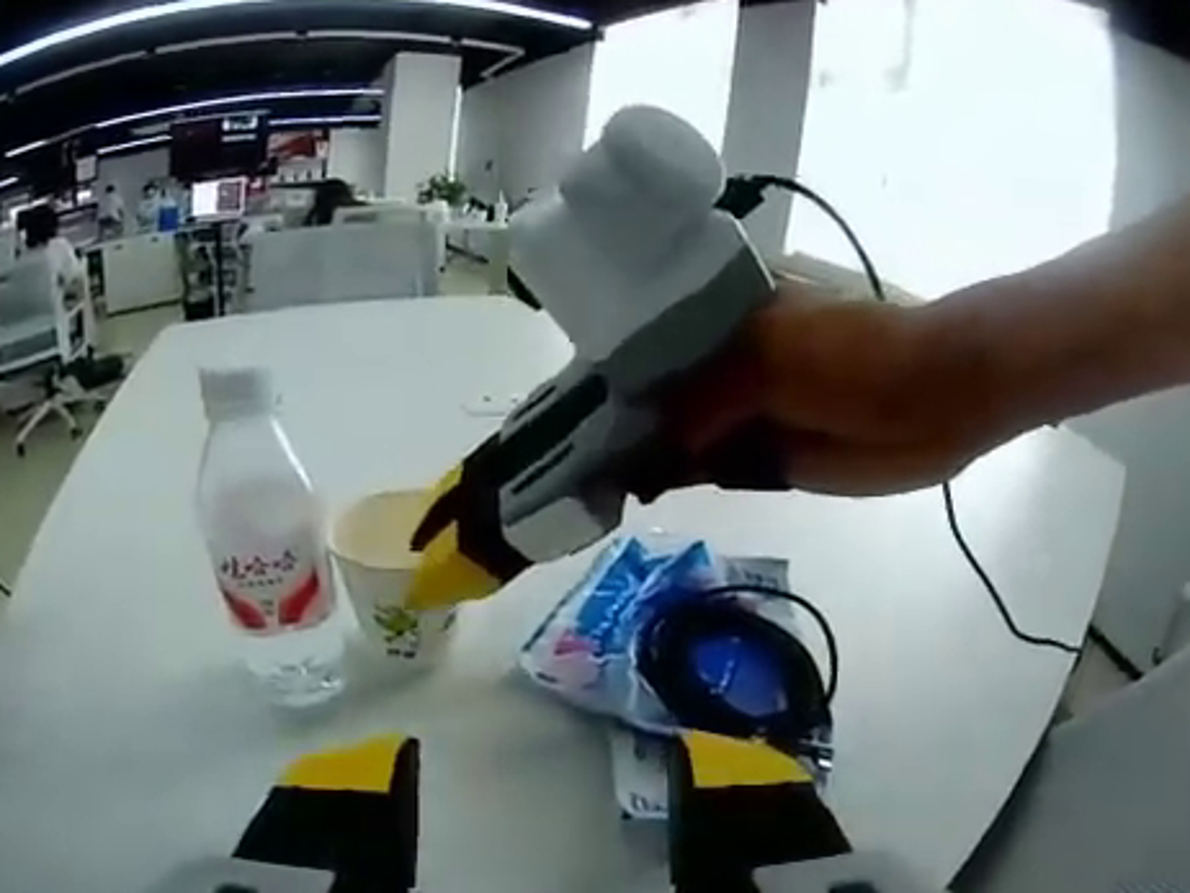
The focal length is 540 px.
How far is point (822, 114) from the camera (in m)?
2.104
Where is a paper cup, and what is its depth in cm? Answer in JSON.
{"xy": [387, 572], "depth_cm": 23.1}
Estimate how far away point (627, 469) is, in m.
0.180
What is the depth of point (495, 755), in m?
0.240
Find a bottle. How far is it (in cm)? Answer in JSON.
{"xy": [256, 500], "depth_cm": 18.4}
